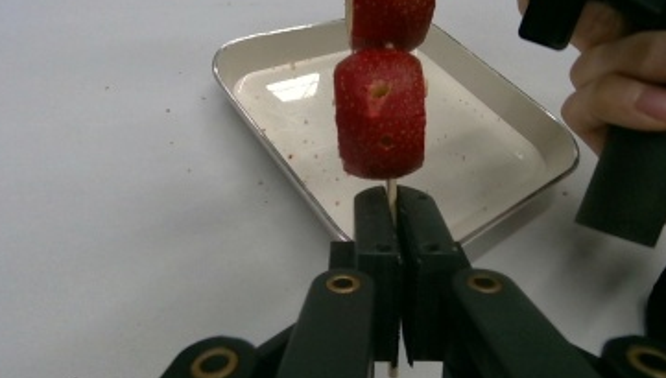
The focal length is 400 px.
Prompt: Depth to the shallow metal tray near [275, 54], please. Report lengths in millimetres. Number only.
Response: 224

Prompt: What's the depth of pixel [499, 185] in this frame in millimetres? Number only.
Response: 197

Prompt: Work out how far the shallow metal tray near [275, 54] is from pixel [157, 353]. Report lengths in millimetres. Number only.
Response: 161

Prompt: Any idea how far pixel [309, 56] is from pixel [67, 11] in millimetres? Number only.
Response: 137

Prompt: Estimate, in the real 3D scene, the distance from pixel [499, 185] to pixel [502, 98]. Report lengths in millimetres. Number only.
Response: 64

Prompt: Work out how far pixel [67, 11] is from the camera's viewpoint. Report lengths in millimetres. Number only.
Response: 232

